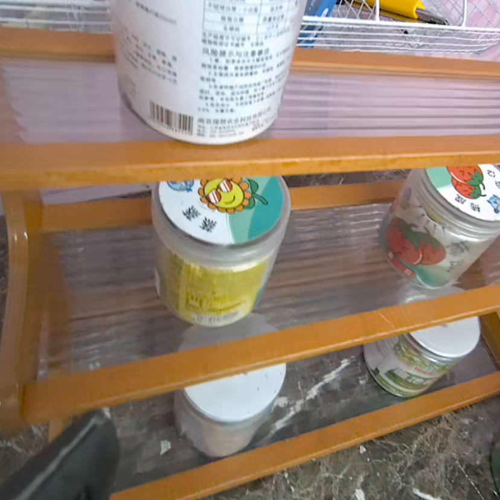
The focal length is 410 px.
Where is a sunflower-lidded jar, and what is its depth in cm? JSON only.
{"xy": [220, 221], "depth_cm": 23.2}
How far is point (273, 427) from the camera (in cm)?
39.2
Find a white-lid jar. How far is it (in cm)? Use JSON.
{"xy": [409, 360], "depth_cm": 38.1}
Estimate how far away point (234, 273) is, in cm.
23.9
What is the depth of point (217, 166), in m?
0.18
